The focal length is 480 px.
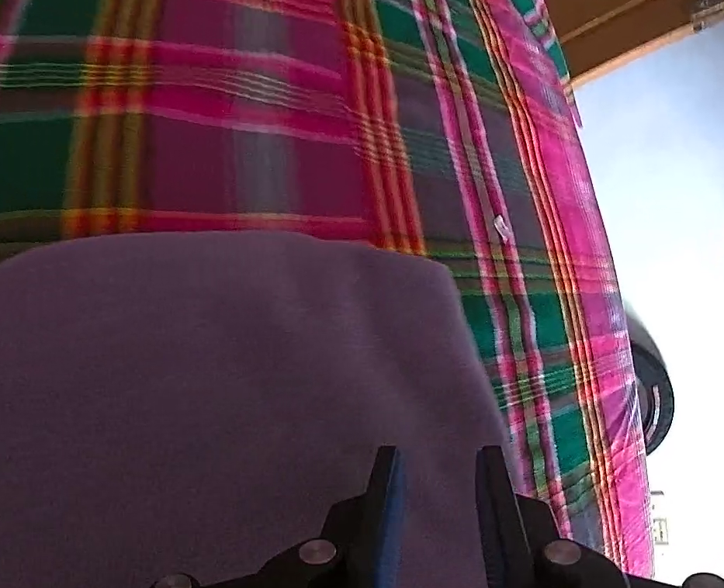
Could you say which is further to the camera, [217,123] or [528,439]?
[528,439]

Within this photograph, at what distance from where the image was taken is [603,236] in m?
0.360

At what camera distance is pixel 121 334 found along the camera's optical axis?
10.3 centimetres

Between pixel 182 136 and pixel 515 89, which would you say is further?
pixel 515 89

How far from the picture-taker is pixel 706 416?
1.091 meters

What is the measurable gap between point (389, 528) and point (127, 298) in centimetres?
8.0

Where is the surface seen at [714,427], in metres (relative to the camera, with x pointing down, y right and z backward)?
(0.379, 1.020, -1.071)

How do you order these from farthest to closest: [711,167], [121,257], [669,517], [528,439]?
[669,517]
[711,167]
[528,439]
[121,257]

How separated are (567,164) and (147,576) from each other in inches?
15.07

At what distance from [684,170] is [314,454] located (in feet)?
4.521

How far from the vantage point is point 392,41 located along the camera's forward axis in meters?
0.259

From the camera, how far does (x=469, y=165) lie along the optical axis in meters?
0.269

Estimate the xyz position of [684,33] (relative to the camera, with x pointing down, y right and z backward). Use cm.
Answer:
(-65.3, 72.4, -81.5)

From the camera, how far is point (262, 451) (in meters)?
0.111

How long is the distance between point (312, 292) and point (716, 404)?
55.94 inches

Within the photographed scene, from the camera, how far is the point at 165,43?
0.563 feet

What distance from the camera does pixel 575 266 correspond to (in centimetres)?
31.4

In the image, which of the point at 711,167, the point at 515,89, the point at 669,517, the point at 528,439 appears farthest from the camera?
the point at 669,517

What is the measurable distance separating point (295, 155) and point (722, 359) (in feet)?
4.439

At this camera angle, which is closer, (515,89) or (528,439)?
(528,439)

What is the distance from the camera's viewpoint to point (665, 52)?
1055 millimetres

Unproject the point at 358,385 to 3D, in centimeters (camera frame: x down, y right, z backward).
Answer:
(2.5, -0.1, -12.8)

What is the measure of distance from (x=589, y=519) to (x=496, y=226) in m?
0.195
